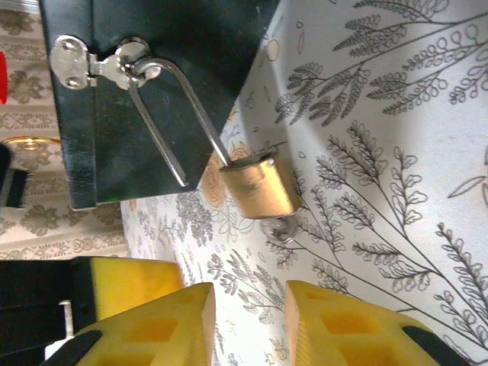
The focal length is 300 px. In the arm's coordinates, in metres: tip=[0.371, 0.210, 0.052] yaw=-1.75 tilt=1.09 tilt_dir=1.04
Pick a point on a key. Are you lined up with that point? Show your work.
Key: pixel (278, 227)
Spot straight below the gripper: (338, 269)
Offset right in the picture ≈ -0.037 m
Offset up in the picture ≈ 0.008 m
Picture right, in the arm's axes = (cos(yaw), sin(yaw)) = (cos(-1.75), sin(-1.75)) = (-0.178, -0.984)
Picture up, in the arm's axes = (-sin(yaw), cos(yaw)) = (0.984, -0.178)
Move = offset right × picture right + offset up × picture up = -0.037 × (-0.178, -0.984) + 0.008 × (0.984, -0.178) = (0.014, 0.035) m
Target = tip + move = (0.371, 0.210) + (0.014, 0.035) = (0.385, 0.245) m
Length of the move = √(0.014² + 0.035²) = 0.038 m
Lined up (within 0.02 m)? 0.038 ≥ 0.02, so no
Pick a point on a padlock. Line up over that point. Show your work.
Padlock: pixel (259, 187)
Spot straight below the gripper: (338, 269)
Offset right in the picture ≈ -0.028 m
Offset up in the picture ≈ 0.030 m
Picture right, in the arm's axes = (cos(yaw), sin(yaw)) = (cos(-1.75), sin(-1.75)) = (-0.178, -0.984)
Picture up, in the arm's axes = (-sin(yaw), cos(yaw)) = (0.984, -0.178)
Move = offset right × picture right + offset up × picture up = -0.028 × (-0.178, -0.984) + 0.030 × (0.984, -0.178) = (0.035, 0.022) m
Target = tip + move = (0.371, 0.210) + (0.035, 0.022) = (0.406, 0.232) m
Length of the move = √(0.035² + 0.022²) = 0.041 m
Lined up before moving (within 0.02 m)? 0.041 ≥ 0.02, so no
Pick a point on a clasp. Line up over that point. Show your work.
Clasp: pixel (84, 61)
Spot straight below the gripper: (338, 269)
Offset right in the picture ≈ -0.051 m
Offset up in the picture ≈ 0.079 m
Picture right, in the arm's axes = (cos(yaw), sin(yaw)) = (cos(-1.75), sin(-1.75)) = (-0.178, -0.984)
Picture up, in the arm's axes = (-sin(yaw), cos(yaw)) = (0.984, -0.178)
Move = offset right × picture right + offset up × picture up = -0.051 × (-0.178, -0.984) + 0.079 × (0.984, -0.178) = (0.087, 0.036) m
Target = tip + move = (0.371, 0.210) + (0.087, 0.036) = (0.458, 0.246) m
Length of the move = √(0.087² + 0.036²) = 0.094 m
Lined up before moving (within 0.02 m)? 0.094 ≥ 0.02, so no
